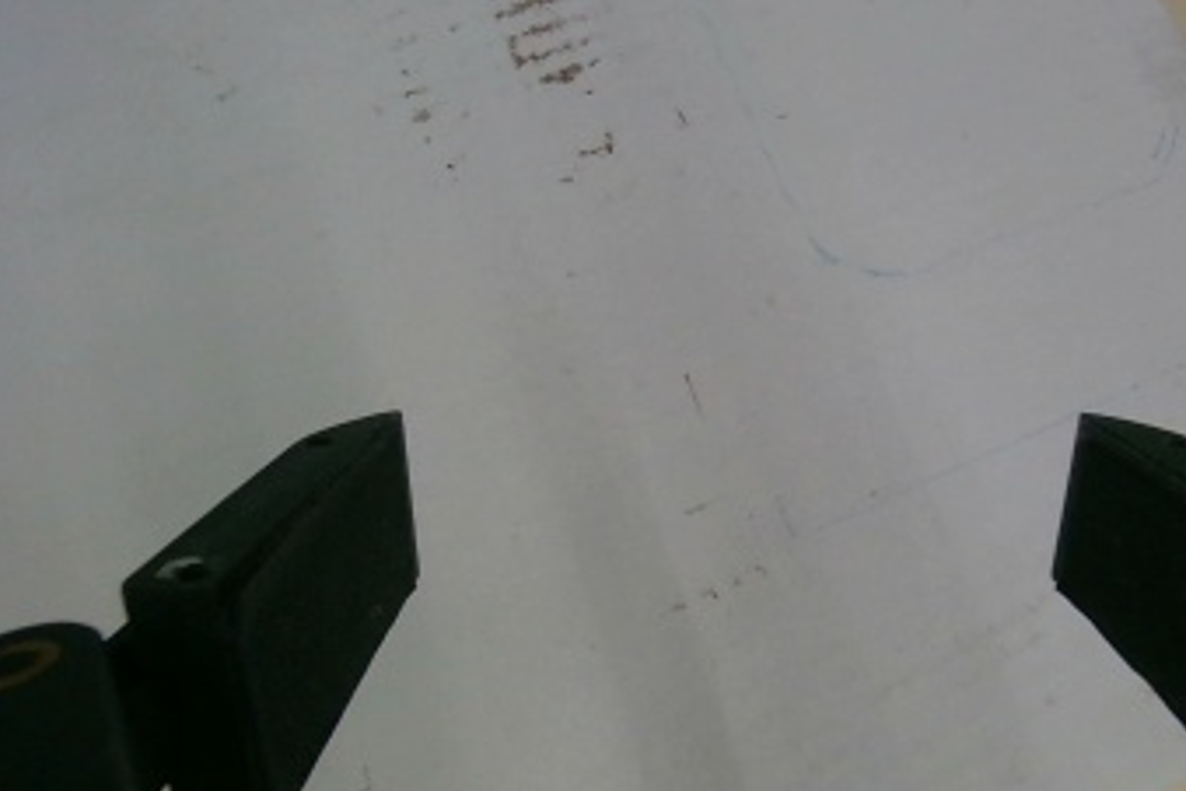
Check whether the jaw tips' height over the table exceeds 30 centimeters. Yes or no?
no

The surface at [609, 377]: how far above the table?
0.0 centimeters

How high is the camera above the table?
25.0 centimeters

